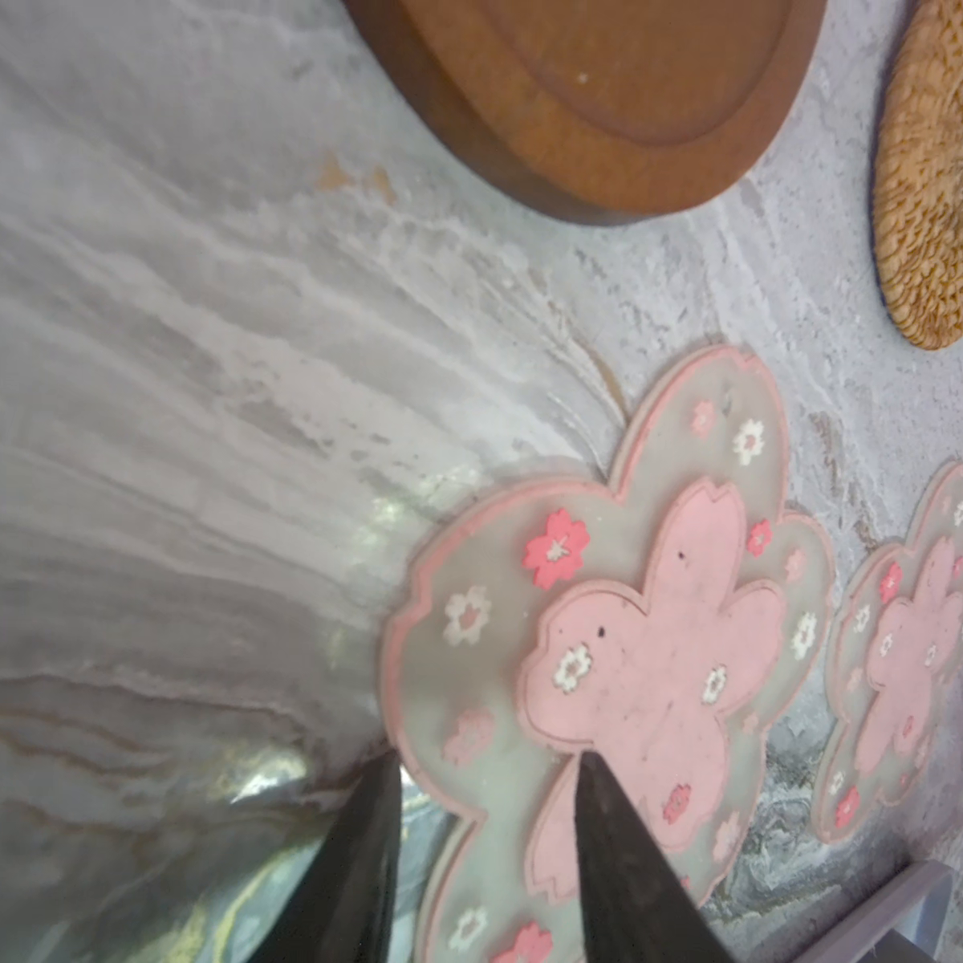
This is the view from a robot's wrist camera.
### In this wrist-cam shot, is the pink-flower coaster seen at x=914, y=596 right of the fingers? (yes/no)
Yes.

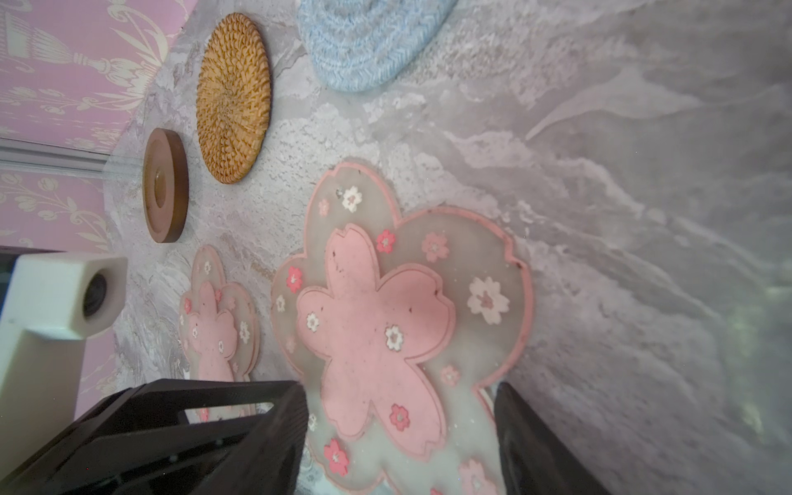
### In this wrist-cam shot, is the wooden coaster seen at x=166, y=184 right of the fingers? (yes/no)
No.

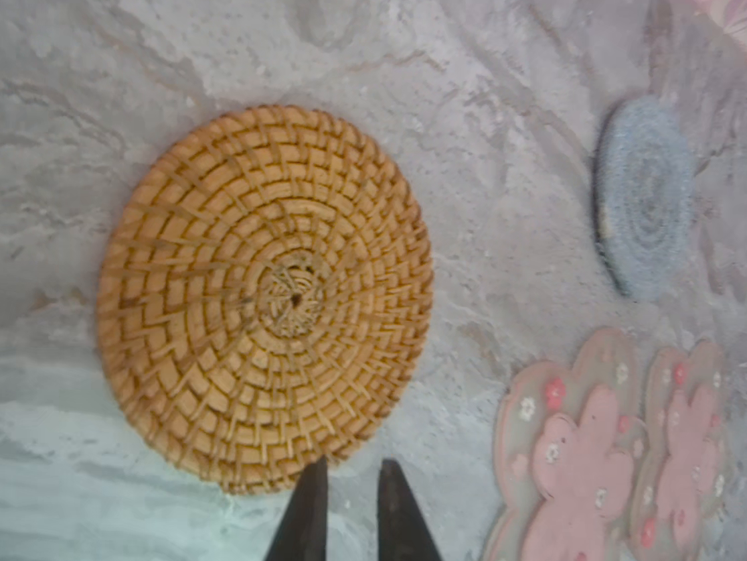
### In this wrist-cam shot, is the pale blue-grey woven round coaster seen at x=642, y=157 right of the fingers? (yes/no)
Yes.

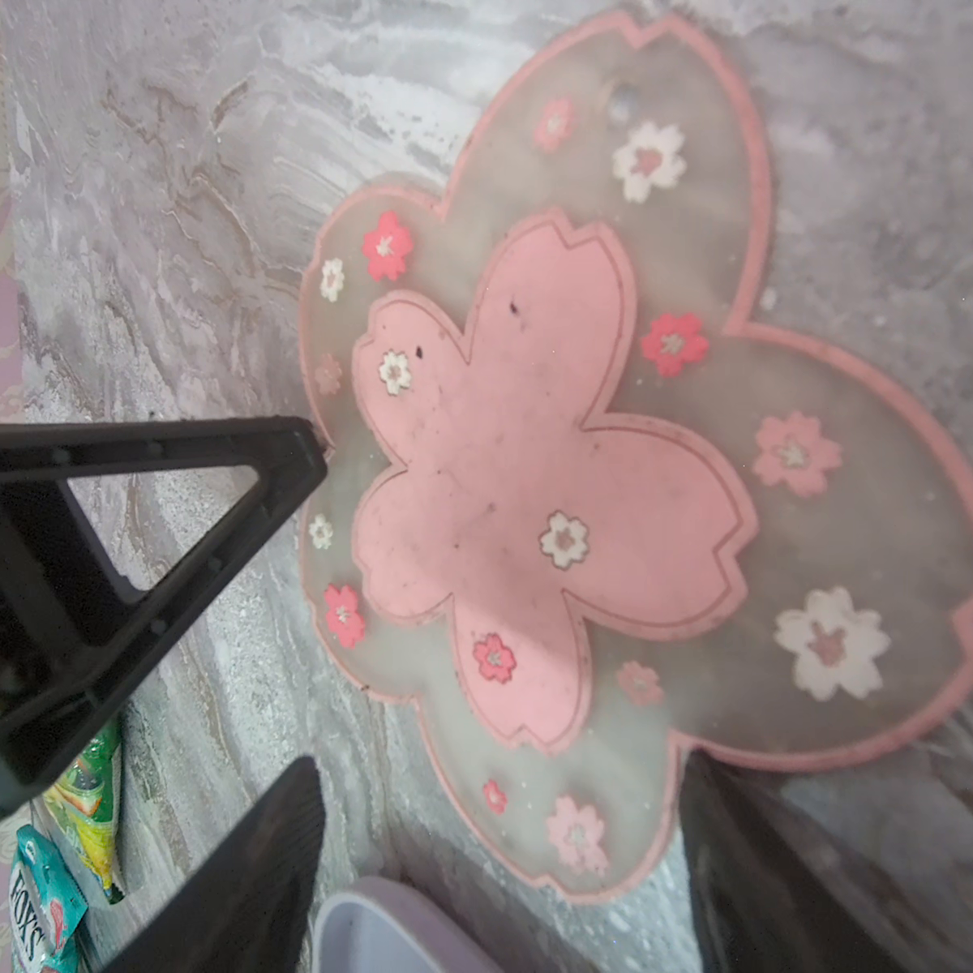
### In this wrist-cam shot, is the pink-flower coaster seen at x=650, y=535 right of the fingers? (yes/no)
Yes.

